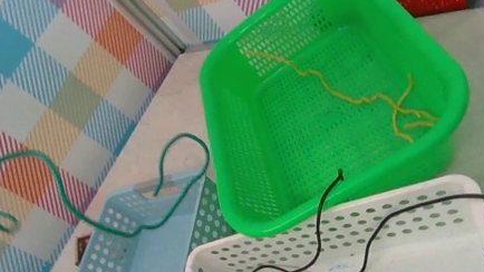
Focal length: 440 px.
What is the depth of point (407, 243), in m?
0.418
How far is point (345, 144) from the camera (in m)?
0.538
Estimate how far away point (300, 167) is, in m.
0.564
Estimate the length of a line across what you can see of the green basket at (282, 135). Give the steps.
Physical span ≈ 28.0 cm
Opposite edges: (209, 132), (442, 48)
Span in the image = √((442 - 209)² + (132 - 48)²) = 248 px
